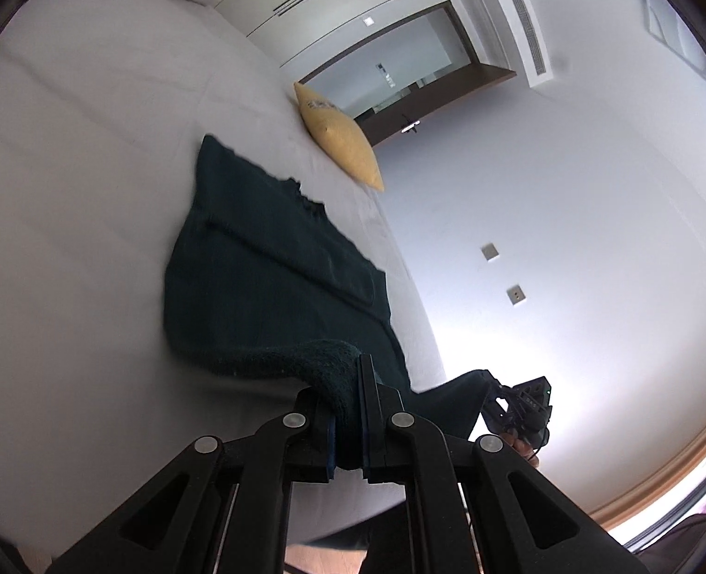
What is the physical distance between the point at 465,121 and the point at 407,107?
2.044ft

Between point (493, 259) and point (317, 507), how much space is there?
6.235ft

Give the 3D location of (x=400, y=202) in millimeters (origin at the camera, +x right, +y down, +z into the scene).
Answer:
(386, -691, 2283)

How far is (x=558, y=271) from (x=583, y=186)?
76.0cm

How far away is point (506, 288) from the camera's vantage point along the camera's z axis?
1694 millimetres

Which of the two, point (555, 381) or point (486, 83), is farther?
point (486, 83)

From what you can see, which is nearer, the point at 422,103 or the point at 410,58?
the point at 422,103

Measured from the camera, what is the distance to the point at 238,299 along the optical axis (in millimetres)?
269

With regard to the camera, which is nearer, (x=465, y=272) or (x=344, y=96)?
(x=465, y=272)

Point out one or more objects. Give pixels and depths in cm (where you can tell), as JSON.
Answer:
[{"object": "white wall", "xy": [566, 222], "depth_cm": 158.1}, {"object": "dark green knitted garment", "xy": [263, 269]}, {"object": "yellow cushion", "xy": [340, 138], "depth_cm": 85.0}, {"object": "white bed sheet", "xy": [77, 199]}]

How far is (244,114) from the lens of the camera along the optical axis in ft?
1.626

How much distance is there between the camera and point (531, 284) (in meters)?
1.614

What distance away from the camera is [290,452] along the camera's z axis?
0.068 m

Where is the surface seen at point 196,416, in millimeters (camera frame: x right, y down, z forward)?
(-113, 92, 171)

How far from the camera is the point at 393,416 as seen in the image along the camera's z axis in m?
0.080

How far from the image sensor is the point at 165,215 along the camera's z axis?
23.0 cm

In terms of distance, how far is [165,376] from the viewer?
0.165 meters

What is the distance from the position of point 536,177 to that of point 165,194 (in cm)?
234.7
